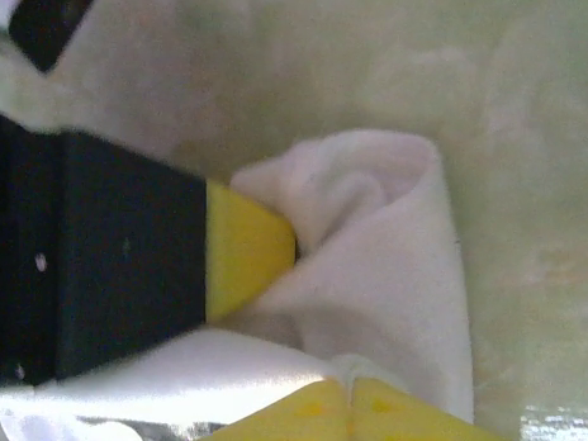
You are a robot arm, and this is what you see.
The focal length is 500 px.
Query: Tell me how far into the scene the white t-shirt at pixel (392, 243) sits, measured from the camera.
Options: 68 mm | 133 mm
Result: 133 mm
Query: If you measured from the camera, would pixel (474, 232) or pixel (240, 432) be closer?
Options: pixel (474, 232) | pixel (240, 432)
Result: pixel (240, 432)
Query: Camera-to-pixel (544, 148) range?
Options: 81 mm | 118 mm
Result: 118 mm
